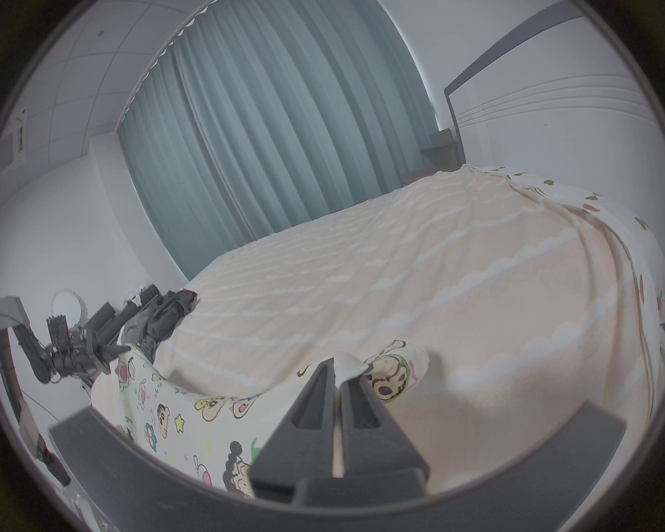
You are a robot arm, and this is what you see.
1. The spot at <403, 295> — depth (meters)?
0.210m
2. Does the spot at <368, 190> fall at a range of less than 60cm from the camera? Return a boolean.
false
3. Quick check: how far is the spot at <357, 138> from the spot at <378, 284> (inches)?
47.5in
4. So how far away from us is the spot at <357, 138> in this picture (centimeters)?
105.8cm
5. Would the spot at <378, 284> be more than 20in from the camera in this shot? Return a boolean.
false
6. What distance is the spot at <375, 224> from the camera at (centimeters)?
50.5cm
